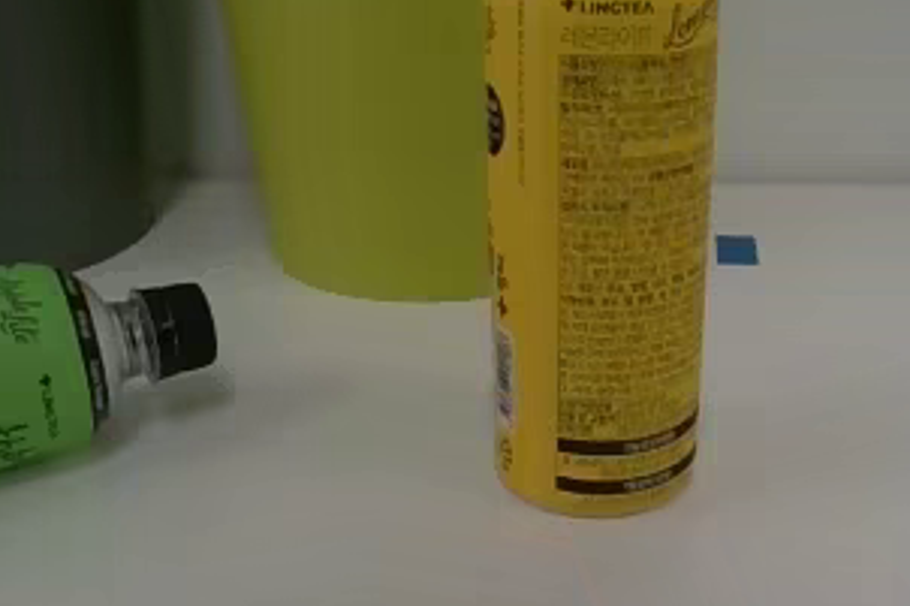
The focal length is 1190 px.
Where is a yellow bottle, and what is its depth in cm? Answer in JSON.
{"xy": [604, 167], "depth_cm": 30.7}
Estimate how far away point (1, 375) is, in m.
0.354
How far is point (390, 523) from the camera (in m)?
0.357
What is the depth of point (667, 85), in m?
0.301
